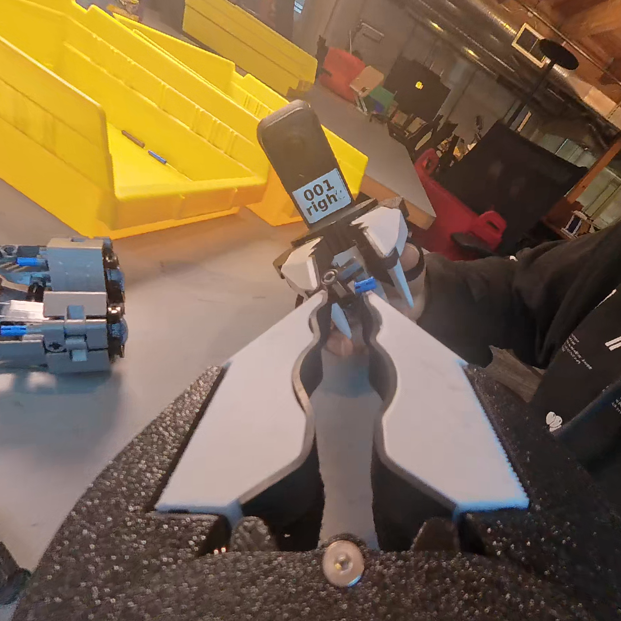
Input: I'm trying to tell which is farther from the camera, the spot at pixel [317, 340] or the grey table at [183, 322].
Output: the grey table at [183, 322]
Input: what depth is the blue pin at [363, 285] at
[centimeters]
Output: 14.2 centimeters
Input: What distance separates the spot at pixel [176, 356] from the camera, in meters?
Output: 0.250 meters
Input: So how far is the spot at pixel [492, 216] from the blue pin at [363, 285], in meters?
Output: 1.128 meters
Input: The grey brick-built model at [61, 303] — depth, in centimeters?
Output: 18.7 centimeters
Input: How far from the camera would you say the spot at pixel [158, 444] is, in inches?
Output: 3.0 inches
